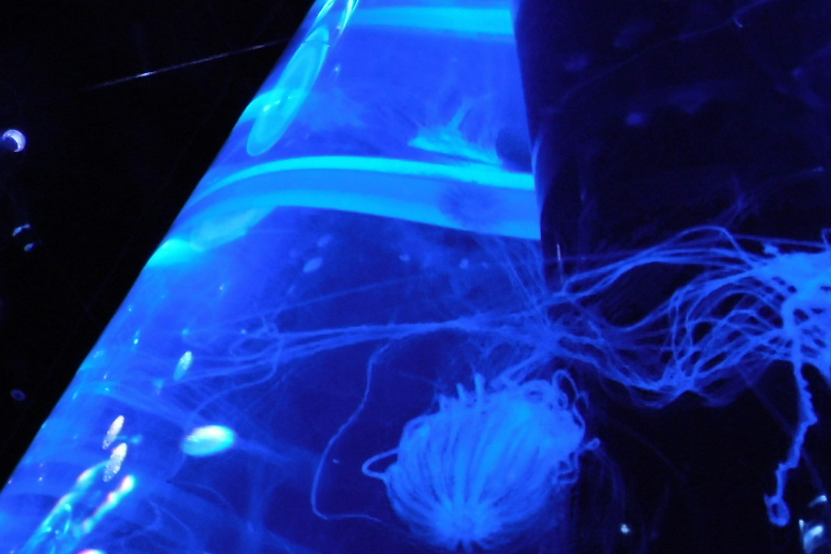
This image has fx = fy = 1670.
Prompt: In terms of distance to the camera, which is greater: the point at x=777, y=543 or the point at x=100, y=91?
Response: point at x=100, y=91

Prompt: Looking at this photo, what's the depth of the glowing jellyfish bell at x=485, y=465 in inches? Leave out the unit.
Response: 37.8

Prompt: How far is the point at x=213, y=431 from where the picture was taken in inches? Leave out the unit.
Response: 41.5

Prompt: So how far away from us is the point at x=597, y=376 in this picture in inches? Leave out the unit.
Response: 33.7

